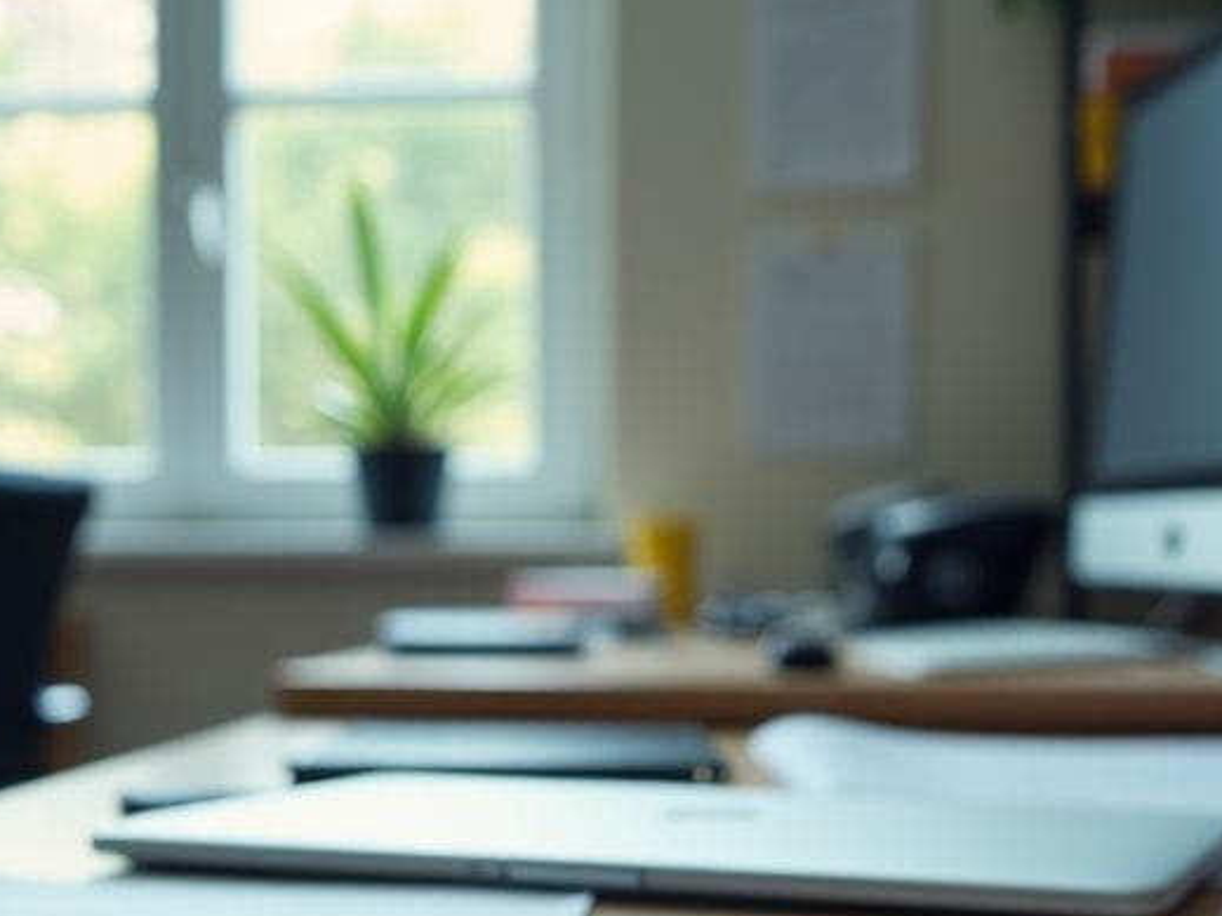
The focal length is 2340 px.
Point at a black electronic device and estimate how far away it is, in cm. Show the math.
Location: (516, 747)
Edge pixels: (288, 759), (721, 754)
Size in pixels = √((721 - 288)² + (759 - 754)²) = 433 px
Physical size ≈ 17.4 cm
Distance = focal length · physical size / size in pixels = 2340 · 17.4 / 433 = 94.0 cm
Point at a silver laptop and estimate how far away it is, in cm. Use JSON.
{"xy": [705, 841], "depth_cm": 72.5}
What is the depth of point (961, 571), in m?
1.72
